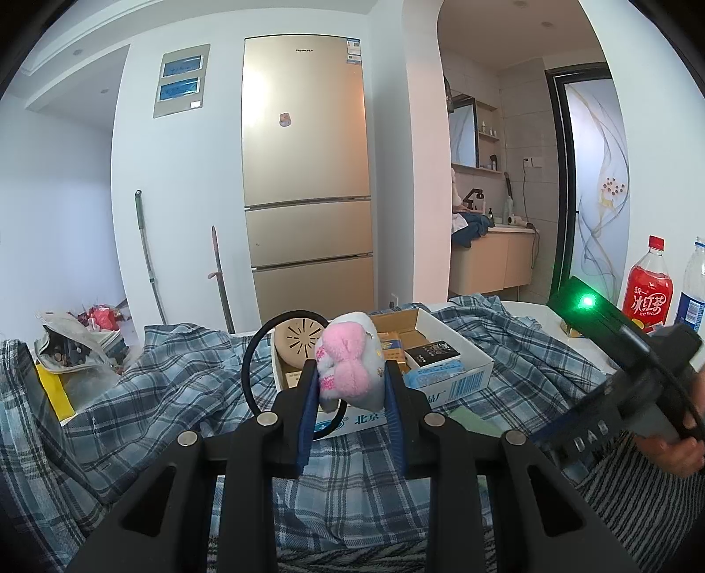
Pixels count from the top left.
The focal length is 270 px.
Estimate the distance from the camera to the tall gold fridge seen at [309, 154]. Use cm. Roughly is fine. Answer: 96 centimeters.
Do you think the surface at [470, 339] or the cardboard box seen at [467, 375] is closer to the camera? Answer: The cardboard box seen at [467, 375].
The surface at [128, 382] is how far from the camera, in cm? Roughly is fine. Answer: 23 centimeters.
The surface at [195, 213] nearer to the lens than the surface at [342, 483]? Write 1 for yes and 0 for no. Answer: 0
